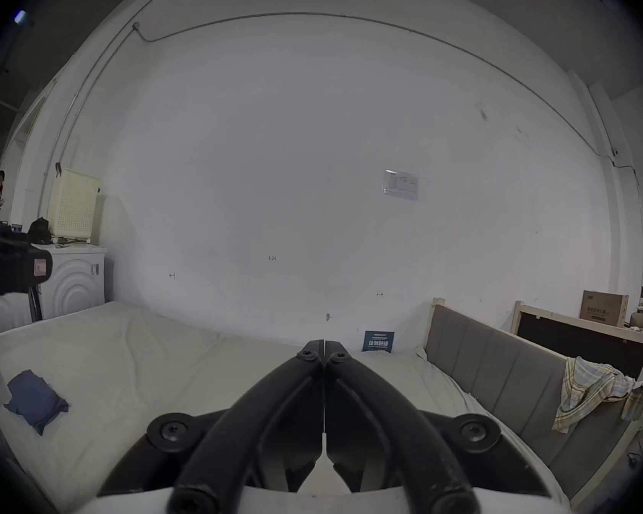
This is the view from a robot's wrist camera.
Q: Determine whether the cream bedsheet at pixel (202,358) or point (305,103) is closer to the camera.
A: The cream bedsheet at pixel (202,358).
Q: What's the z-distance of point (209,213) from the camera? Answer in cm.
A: ~115.2 cm.
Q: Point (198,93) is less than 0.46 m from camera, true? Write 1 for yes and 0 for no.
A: 0
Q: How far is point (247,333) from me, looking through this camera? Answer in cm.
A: ~115.6 cm.
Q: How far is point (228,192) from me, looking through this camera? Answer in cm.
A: ~115.3 cm.
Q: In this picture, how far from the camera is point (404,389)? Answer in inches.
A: ~28.7 in.
